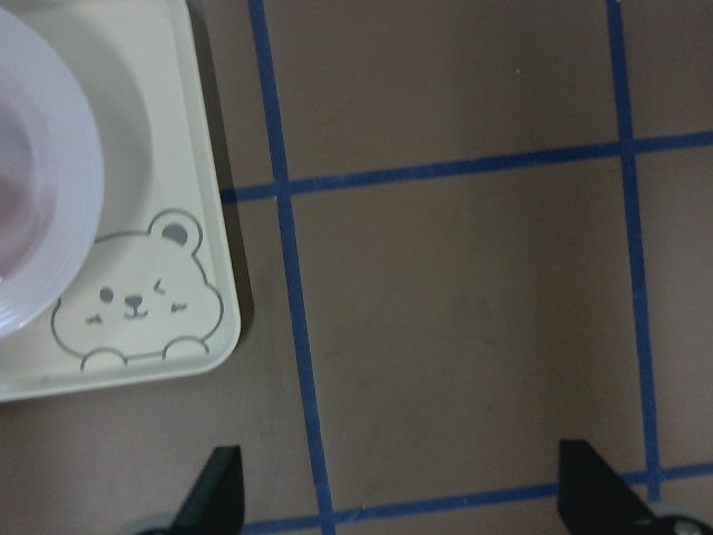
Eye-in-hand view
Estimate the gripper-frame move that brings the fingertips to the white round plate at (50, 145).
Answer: 8.5 in left, 4.6 in up, 7.6 in forward
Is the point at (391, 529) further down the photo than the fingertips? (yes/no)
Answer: Yes
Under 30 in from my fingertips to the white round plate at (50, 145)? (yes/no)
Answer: Yes
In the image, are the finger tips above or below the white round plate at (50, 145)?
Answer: Below
